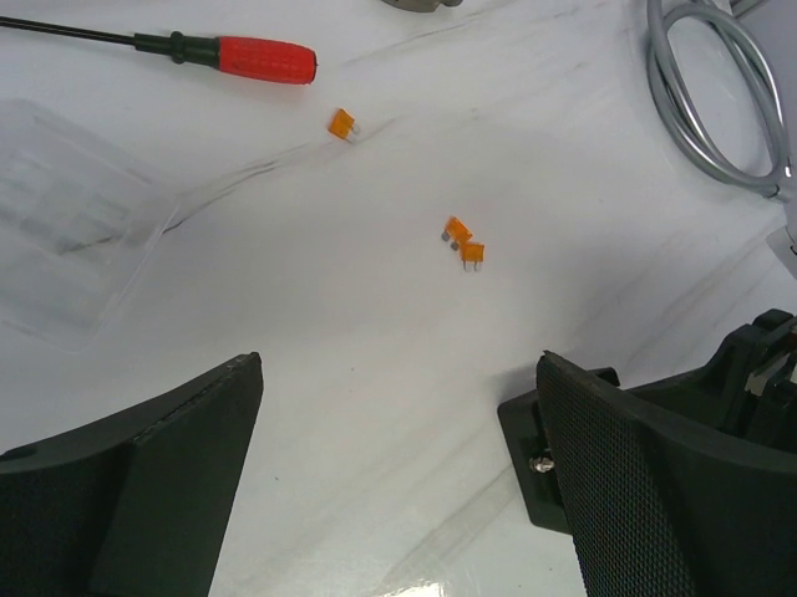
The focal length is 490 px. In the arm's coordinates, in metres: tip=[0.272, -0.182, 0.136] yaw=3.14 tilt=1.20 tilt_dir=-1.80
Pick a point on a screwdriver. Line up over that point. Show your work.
Screwdriver: pixel (244, 56)
Where the gripper would land: (267, 389)
Gap right in the picture ≈ -0.031 m
Gap up in the picture ≈ 0.185 m
Picture right, in the arm's axes = (cos(yaw), sin(yaw)) = (cos(3.14), sin(3.14)) = (-1.000, 0.002)
Picture up, in the arm's axes = (-sin(yaw), cos(yaw)) = (-0.002, -1.000)
Move = gap right × picture right + gap up × picture up = -0.031 × (-1.000, 0.002) + 0.185 × (-0.002, -1.000) = (0.031, -0.185) m
Goal = tip + move = (0.272, -0.182) + (0.031, -0.185) = (0.303, -0.367) m
Distance to move = √(0.031² + (-0.185)²) = 0.188 m
Lined up before moving (within 0.02 m)? 0.188 ≥ 0.02, so no
